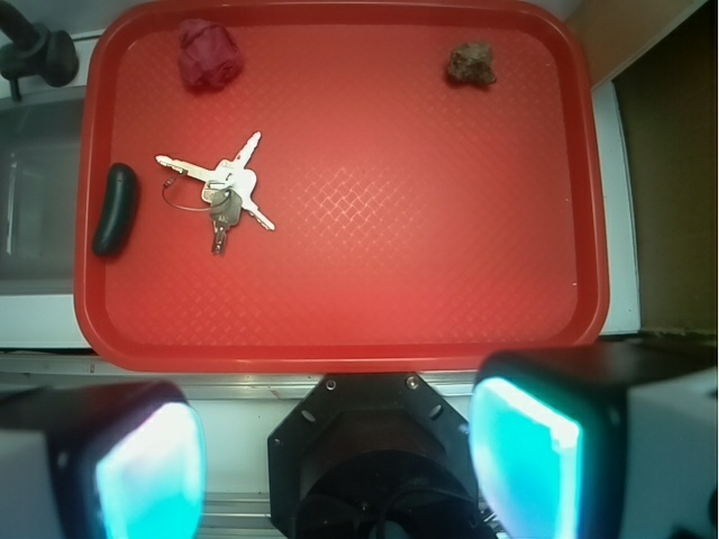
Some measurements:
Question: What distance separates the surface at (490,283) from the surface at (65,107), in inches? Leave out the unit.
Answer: 16.3

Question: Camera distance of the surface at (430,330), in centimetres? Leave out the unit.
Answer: 30.1

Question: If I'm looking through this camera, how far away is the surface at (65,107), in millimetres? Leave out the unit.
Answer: 321

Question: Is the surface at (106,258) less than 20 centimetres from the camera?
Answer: Nope.

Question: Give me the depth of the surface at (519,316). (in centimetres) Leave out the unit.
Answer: 30.3

